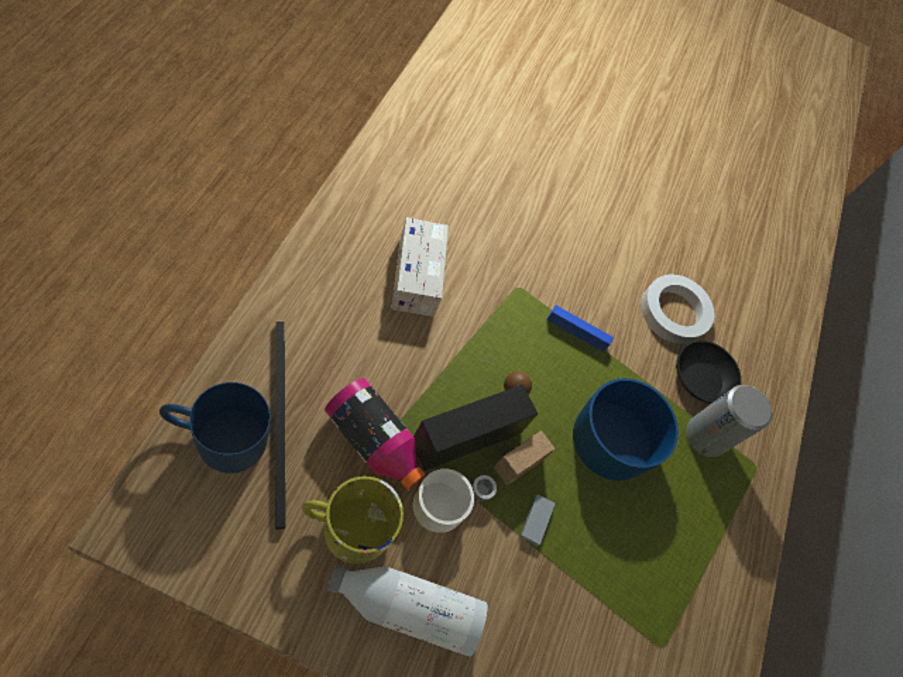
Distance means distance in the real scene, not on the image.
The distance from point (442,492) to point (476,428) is 4in.
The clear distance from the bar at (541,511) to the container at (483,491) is 2in.
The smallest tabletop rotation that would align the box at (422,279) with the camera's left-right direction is 86°.
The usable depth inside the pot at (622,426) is 3in.
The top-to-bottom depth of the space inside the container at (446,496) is 2in.
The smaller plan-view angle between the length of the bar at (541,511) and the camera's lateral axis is 66°.
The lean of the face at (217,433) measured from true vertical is 90°.
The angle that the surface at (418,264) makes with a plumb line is 90°.
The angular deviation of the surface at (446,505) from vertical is 90°.
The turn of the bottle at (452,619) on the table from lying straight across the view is 17°.
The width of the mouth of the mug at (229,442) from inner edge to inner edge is 4in.
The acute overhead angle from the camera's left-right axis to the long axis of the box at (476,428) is 25°.
